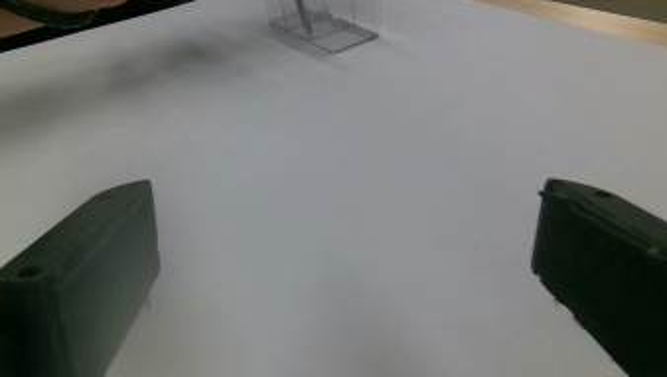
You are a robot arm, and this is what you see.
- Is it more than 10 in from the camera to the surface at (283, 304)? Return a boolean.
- false
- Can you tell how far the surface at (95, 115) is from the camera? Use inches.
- 14 in
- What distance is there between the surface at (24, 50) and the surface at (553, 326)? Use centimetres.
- 62 cm
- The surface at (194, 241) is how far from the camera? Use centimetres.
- 23 cm
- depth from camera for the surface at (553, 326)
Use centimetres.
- 18 cm
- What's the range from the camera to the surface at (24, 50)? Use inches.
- 20 in
